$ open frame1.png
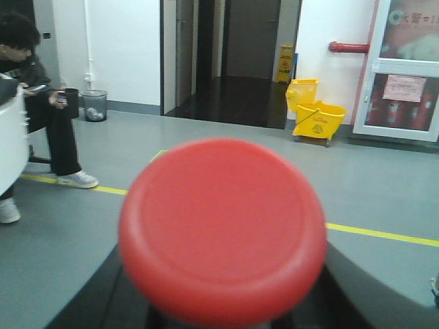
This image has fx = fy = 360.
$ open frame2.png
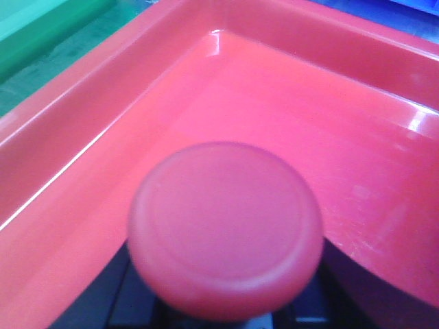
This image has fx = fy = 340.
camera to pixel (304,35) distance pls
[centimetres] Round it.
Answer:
22 cm
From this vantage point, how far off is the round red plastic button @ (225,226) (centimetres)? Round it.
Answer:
7 cm
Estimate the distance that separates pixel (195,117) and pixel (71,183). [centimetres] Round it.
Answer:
8 cm
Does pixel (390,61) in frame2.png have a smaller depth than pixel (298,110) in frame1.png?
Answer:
yes
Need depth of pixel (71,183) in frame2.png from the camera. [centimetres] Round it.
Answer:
17 cm
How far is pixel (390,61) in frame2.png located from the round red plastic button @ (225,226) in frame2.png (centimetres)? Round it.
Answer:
18 cm
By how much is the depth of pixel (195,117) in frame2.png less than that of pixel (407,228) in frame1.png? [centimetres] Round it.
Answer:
187 cm
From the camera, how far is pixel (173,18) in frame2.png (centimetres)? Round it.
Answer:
21 cm
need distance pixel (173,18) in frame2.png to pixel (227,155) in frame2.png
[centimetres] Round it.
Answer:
16 cm
